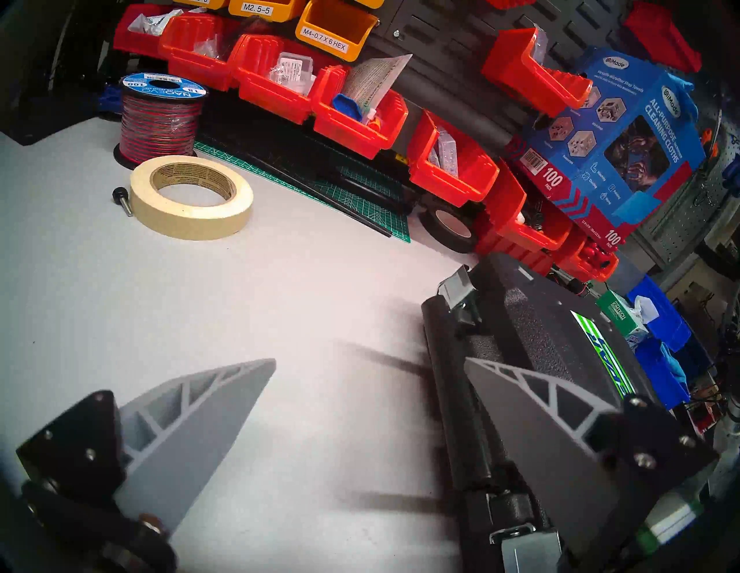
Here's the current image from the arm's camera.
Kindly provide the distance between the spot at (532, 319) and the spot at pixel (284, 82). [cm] approximately 40.8 centimetres
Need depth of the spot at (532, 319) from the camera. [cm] approximately 18.3 centimetres
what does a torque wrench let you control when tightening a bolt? how much torque is applied
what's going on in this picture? a two-fingered gray gripper is held open over a white workbench, with a roll of tape, a spool of wire, a black case and rows of red and yellow parts bins around it.
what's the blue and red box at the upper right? it's a box of all-purpose cleaning cloths.
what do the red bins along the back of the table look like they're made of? plastic
